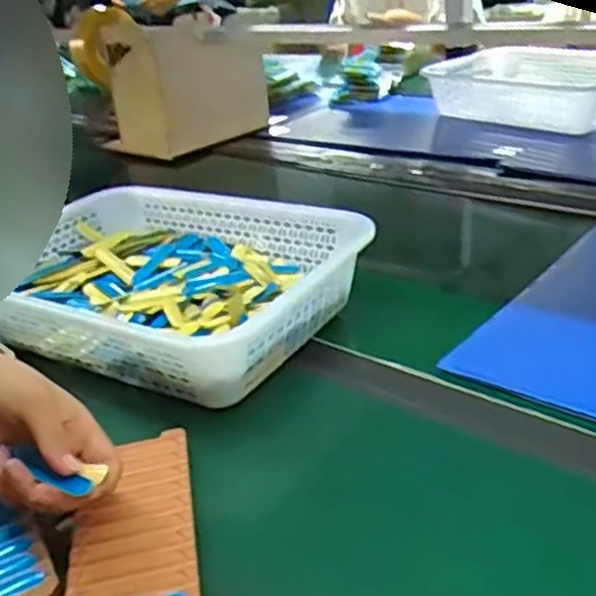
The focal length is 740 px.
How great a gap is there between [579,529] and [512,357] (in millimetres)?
179

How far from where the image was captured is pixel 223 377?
569 millimetres

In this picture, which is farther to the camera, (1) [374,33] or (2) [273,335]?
(1) [374,33]

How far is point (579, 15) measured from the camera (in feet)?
6.438

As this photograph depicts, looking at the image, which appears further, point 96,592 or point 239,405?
point 239,405

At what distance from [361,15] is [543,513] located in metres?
2.155

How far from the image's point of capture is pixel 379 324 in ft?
5.968

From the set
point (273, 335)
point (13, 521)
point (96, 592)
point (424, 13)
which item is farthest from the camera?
point (424, 13)

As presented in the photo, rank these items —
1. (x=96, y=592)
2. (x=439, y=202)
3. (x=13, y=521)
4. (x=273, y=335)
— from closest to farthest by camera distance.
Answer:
(x=96, y=592) → (x=13, y=521) → (x=273, y=335) → (x=439, y=202)

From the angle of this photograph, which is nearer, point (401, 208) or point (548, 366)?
point (548, 366)

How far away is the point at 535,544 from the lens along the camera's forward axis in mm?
473

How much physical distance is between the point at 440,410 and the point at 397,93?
3.992ft

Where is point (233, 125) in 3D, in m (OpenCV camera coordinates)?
(-0.126, -0.339, 1.452)

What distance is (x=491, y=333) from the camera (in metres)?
0.645

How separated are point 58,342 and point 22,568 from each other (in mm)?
268

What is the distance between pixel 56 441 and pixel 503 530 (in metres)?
0.294

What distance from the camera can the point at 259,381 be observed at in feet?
1.999

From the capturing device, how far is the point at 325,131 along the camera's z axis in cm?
152.1

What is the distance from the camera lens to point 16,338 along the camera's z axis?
69.9 centimetres

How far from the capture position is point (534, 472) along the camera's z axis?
50.7 cm

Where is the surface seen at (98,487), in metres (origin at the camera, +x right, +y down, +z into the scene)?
(-0.117, 0.111, 0.432)

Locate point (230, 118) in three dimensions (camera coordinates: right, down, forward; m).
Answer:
(-0.131, -0.349, 1.440)

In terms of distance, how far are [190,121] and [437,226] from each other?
0.664 metres
